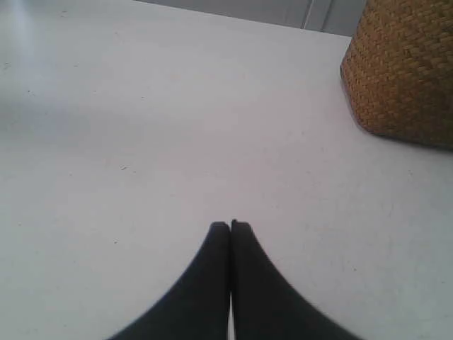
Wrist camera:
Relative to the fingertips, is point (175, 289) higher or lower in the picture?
Point (175, 289) is lower in the picture.
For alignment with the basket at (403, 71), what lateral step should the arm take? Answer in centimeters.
Just about 19 centimeters to the right.
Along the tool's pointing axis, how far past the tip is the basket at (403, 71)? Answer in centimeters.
29 centimeters forward.
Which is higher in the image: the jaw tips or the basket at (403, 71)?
In the image, the basket at (403, 71) appears higher than the jaw tips.
